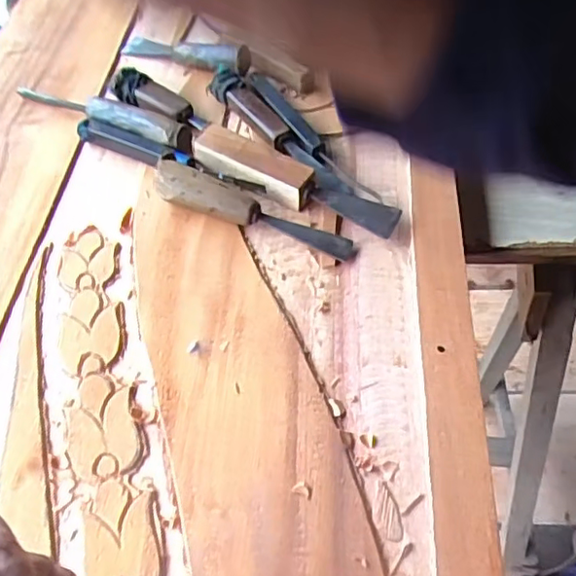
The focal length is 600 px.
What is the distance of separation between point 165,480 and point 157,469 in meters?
0.011

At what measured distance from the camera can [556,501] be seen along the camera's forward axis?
1305mm

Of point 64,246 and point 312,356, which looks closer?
point 312,356

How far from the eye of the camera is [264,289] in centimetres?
53.1

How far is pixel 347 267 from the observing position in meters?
0.544

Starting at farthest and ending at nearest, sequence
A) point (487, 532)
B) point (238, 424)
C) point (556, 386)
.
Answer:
point (556, 386) → point (238, 424) → point (487, 532)

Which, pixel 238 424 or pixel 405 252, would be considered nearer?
pixel 238 424

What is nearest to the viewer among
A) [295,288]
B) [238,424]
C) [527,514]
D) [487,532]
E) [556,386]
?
[487,532]

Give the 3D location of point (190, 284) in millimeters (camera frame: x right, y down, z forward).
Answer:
(-88, -3, 540)

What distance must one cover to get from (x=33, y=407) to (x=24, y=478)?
0.057 m

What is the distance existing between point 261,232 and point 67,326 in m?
0.193

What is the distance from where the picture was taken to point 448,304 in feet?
1.671

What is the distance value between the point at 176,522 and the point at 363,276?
0.835ft

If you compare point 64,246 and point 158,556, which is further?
point 64,246

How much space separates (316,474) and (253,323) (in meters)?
0.137

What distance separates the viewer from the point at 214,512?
1.383ft

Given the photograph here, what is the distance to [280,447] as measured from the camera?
446 mm

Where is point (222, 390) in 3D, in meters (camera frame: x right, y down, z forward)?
(-0.052, 0.081, 0.476)

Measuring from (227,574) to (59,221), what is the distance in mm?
372

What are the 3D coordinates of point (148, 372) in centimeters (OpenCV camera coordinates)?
(-11.4, 6.9, 49.2)

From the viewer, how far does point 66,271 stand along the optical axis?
0.558m

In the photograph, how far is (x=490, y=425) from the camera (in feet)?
4.561

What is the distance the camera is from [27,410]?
47.9cm
